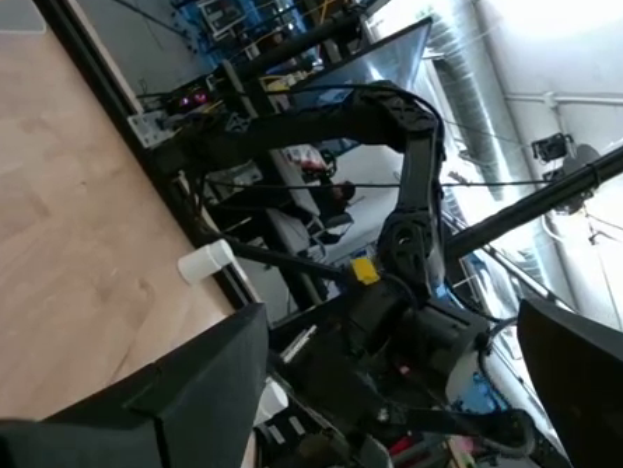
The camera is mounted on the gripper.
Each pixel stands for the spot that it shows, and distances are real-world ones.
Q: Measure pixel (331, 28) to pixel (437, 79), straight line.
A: As the crow flies, pixel (331, 28) to pixel (437, 79) is 3.89 m.
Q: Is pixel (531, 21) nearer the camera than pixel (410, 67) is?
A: Nope.
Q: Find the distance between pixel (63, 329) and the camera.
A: The z-distance from the camera to pixel (63, 329) is 0.38 m.
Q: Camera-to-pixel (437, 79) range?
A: From where the picture was taken, pixel (437, 79) is about 4.81 m away.
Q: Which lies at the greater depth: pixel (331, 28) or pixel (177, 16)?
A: Given pixel (331, 28) and pixel (177, 16), the farther one from the lens is pixel (177, 16).
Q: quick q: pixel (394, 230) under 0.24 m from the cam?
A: Nope.
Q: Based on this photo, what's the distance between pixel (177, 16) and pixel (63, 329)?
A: The direct distance between pixel (177, 16) and pixel (63, 329) works out to 5.18 m.
